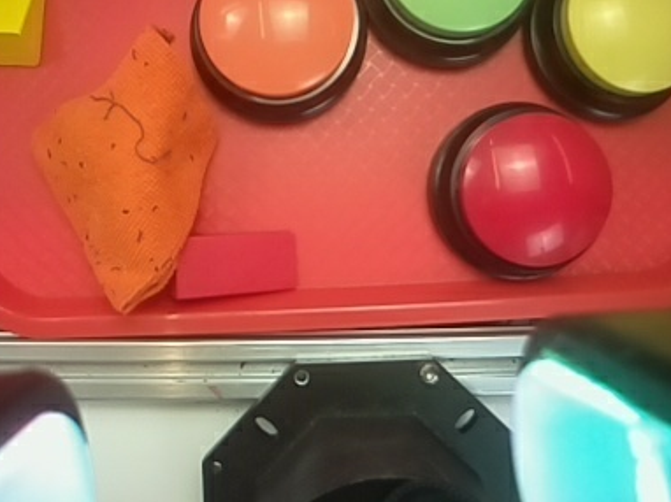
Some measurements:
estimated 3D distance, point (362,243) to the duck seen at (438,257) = can't see any duck
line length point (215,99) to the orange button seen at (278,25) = 5 centimetres
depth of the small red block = 28 centimetres
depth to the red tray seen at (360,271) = 30 centimetres
